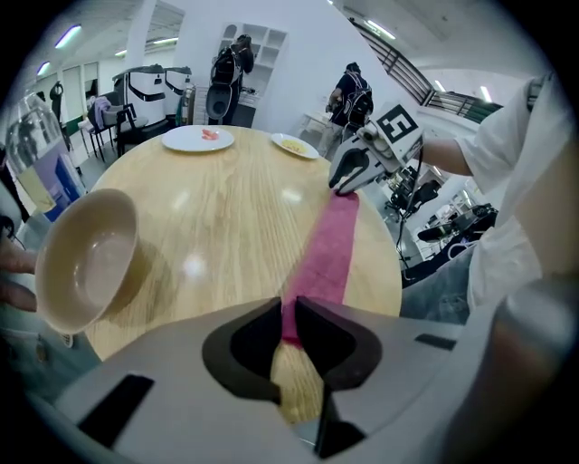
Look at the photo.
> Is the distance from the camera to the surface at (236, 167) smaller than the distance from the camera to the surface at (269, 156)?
Yes.
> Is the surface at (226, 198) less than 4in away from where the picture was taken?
No.
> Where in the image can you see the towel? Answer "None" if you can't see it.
(325, 250)
